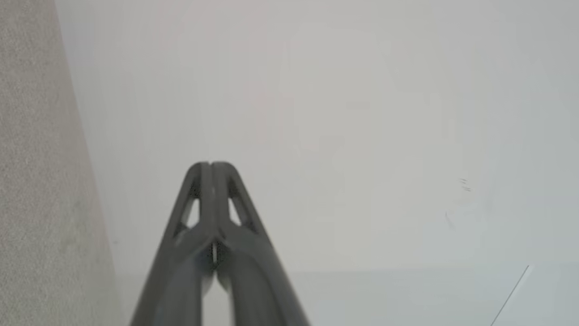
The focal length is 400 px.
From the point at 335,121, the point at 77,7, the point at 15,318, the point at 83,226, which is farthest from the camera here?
the point at 335,121

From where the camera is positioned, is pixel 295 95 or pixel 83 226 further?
pixel 295 95

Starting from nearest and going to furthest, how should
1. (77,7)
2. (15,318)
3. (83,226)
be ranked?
(15,318), (83,226), (77,7)

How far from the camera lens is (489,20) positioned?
565mm

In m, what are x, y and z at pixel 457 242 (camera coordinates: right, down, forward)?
(0.308, 0.143, 0.830)

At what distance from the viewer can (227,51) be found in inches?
22.54

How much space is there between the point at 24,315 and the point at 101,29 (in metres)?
0.420

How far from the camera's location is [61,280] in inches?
11.52

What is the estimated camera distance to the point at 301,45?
0.575 meters

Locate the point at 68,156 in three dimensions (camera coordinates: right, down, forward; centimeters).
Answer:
(-18.0, -0.4, 30.2)

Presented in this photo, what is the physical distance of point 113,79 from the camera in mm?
579

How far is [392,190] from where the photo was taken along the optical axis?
747 millimetres

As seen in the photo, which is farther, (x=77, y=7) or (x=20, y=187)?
(x=77, y=7)

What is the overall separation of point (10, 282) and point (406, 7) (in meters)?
0.547

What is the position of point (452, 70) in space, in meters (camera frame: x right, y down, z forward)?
(0.233, -0.137, 0.611)

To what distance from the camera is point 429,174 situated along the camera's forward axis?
2.388 feet

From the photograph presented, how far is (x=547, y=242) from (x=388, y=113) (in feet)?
1.448

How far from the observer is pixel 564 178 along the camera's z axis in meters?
0.744

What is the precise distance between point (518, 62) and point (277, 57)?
0.338 metres

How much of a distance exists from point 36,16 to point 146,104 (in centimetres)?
36.8

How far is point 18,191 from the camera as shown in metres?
0.231

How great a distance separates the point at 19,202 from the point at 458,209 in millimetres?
722
